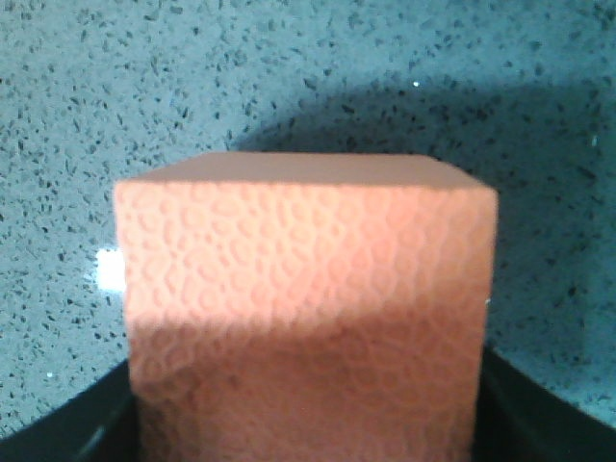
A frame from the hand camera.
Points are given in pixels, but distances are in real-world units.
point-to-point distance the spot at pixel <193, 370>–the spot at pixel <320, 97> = 8.8 cm
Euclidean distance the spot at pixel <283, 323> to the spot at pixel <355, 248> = 1.6 cm
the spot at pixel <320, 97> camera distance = 13.7 cm
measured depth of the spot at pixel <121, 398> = 7.6 cm
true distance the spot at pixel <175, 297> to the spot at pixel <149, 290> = 0.4 cm
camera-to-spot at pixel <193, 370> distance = 7.7 cm
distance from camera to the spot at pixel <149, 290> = 7.5 cm
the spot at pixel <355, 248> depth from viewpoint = 7.2 cm
